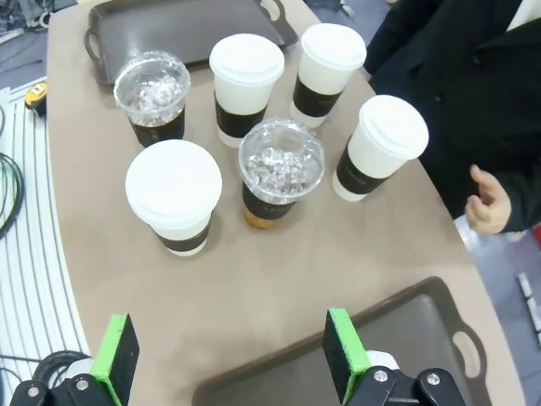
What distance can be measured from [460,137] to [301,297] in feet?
1.17

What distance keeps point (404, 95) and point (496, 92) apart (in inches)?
7.18

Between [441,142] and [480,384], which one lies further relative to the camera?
[441,142]

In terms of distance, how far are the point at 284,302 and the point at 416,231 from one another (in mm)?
211

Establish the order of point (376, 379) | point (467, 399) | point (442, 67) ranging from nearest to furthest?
1. point (376, 379)
2. point (467, 399)
3. point (442, 67)

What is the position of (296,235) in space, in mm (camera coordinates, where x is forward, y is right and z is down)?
(462, 36, 44)

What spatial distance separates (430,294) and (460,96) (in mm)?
305

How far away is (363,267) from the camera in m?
0.44

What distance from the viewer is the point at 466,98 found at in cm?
44.8

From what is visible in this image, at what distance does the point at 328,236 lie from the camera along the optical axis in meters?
0.46

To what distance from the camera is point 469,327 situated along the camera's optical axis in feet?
1.26

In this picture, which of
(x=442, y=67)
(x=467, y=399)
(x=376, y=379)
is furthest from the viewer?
(x=442, y=67)

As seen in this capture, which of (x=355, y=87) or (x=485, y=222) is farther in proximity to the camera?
(x=355, y=87)

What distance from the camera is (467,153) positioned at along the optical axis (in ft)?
1.61

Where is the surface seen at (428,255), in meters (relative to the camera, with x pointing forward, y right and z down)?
(0.434, 0.221, 0.072)

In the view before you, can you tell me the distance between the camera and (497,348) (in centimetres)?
36.7

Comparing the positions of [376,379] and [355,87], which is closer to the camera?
[376,379]

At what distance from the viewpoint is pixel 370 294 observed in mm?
421

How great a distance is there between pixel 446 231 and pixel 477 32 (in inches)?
11.89

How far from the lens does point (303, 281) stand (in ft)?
1.42

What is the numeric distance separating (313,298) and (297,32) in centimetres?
51.7

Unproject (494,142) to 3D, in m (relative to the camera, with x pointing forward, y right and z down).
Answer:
(0.442, 0.347, -0.097)

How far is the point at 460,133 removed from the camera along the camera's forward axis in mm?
482
